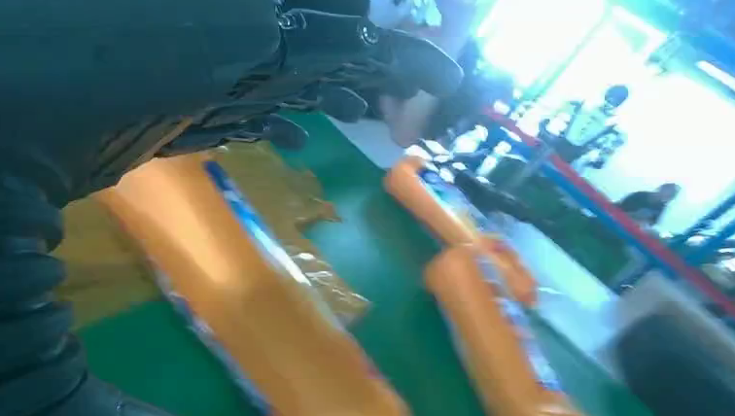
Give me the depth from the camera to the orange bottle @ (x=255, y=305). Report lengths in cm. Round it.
Close to 25 cm.

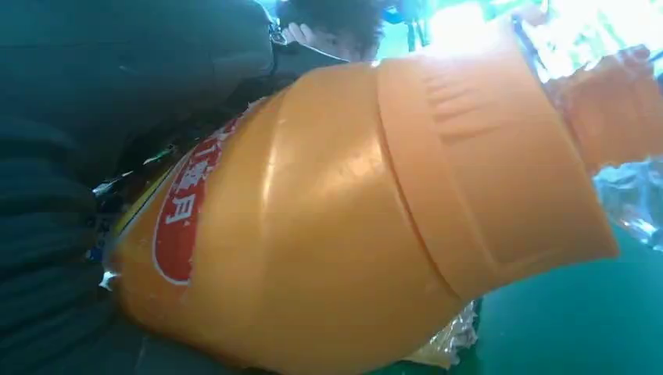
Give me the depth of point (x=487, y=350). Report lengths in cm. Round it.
Close to 19 cm.

